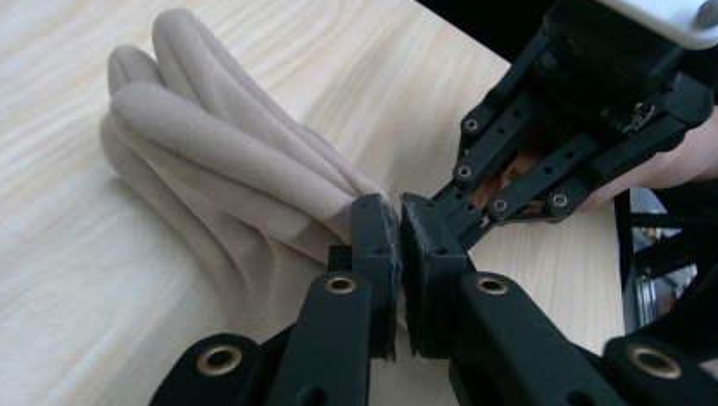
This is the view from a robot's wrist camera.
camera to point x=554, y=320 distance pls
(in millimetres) 206 mm
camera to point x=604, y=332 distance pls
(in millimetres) 216 mm
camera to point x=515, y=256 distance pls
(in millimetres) 220 mm
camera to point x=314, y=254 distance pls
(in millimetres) 123 mm
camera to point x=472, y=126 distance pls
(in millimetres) 169 mm
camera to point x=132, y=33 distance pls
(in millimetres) 195 mm
